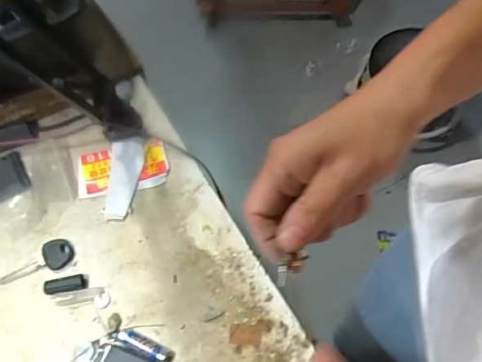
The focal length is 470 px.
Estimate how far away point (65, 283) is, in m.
0.46
